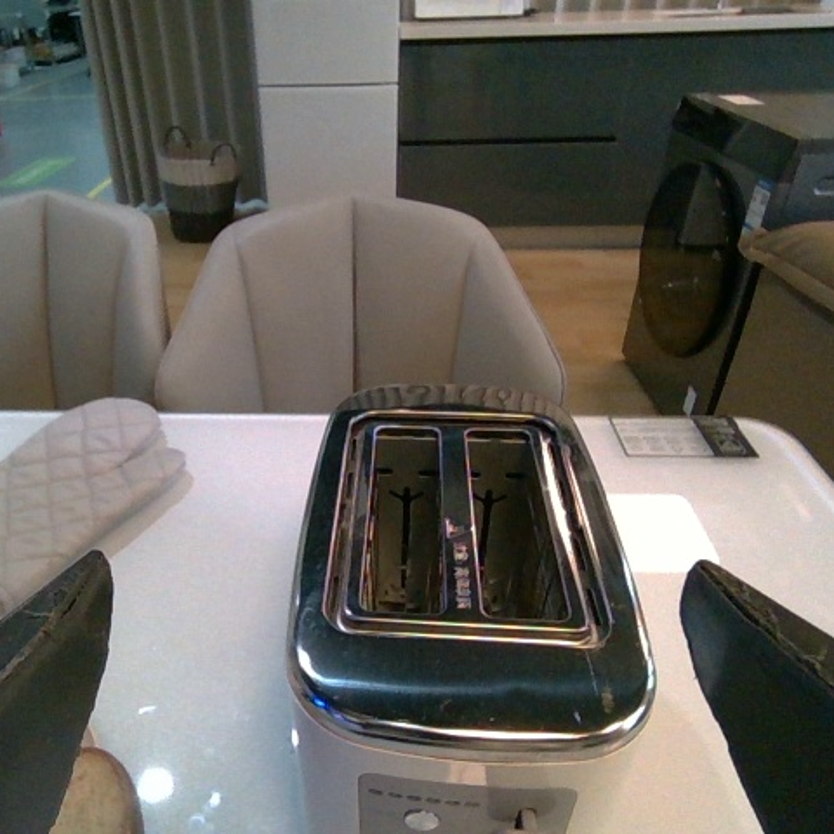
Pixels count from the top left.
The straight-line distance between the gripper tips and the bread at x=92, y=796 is 346 millimetres.
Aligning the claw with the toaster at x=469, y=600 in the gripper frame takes 48 millimetres to the right and 147 millimetres down.
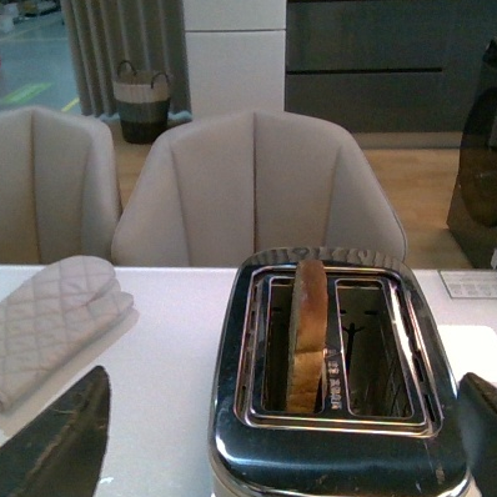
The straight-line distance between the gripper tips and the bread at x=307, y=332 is 217 millimetres.
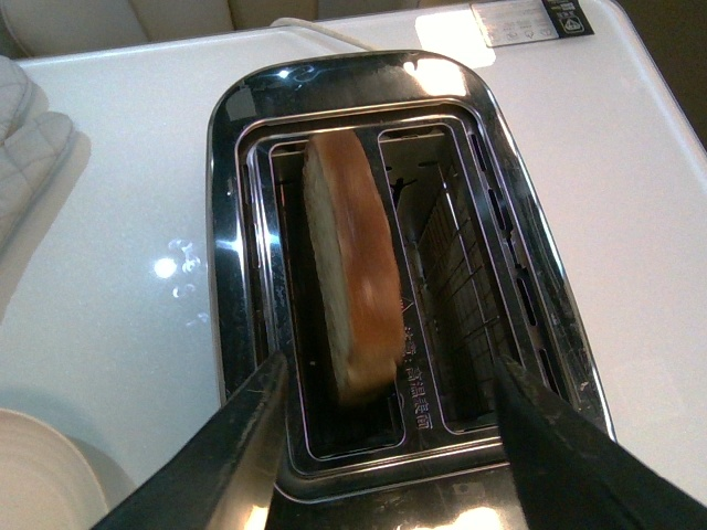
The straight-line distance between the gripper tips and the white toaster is 126 millimetres.
